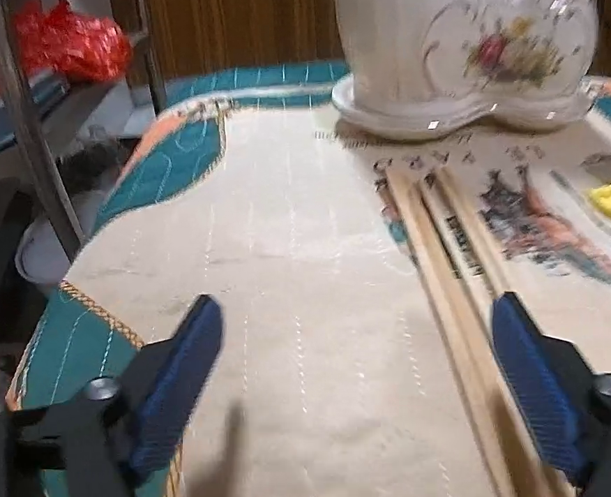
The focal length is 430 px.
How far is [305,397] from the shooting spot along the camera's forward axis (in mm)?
137

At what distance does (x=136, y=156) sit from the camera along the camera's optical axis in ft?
0.92

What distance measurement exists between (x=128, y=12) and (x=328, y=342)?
1.72 m

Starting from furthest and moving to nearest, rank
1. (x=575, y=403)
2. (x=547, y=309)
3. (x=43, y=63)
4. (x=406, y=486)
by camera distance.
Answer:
(x=43, y=63), (x=547, y=309), (x=406, y=486), (x=575, y=403)

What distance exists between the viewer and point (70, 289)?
0.18 metres

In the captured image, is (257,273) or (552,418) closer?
(552,418)

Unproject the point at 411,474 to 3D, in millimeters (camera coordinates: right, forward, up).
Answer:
(29, 113, -68)

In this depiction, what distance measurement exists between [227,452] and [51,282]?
0.64m

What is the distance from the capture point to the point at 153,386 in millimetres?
81

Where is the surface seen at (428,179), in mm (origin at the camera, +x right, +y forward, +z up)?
(67, 226, 37)

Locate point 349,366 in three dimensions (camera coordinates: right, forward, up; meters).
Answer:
(0.014, 0.145, -0.041)

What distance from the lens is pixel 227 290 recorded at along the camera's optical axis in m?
0.18

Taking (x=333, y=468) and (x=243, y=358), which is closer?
(x=333, y=468)

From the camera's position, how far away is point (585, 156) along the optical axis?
232 mm

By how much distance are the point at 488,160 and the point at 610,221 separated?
0.08m

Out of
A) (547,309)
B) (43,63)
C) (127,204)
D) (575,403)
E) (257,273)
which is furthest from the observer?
(43,63)

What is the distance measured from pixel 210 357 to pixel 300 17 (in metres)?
1.66

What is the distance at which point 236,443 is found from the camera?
0.414 ft

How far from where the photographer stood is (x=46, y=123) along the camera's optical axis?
1.529 ft

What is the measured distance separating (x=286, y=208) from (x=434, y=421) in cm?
12.8

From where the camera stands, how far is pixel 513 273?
165mm

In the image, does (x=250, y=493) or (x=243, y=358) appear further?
(x=243, y=358)

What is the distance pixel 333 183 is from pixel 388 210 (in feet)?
0.12
